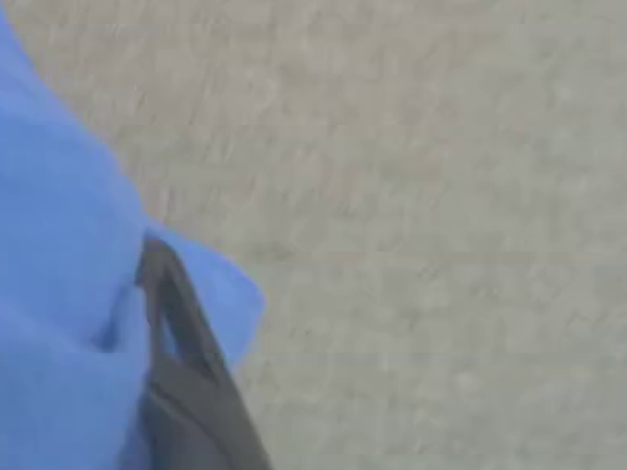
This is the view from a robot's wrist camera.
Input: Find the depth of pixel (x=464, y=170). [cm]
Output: 18 cm
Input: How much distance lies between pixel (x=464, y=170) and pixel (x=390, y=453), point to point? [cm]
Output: 6 cm
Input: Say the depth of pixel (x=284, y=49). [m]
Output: 0.17 m
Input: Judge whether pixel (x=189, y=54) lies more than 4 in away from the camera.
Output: yes
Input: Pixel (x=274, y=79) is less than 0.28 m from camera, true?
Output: yes
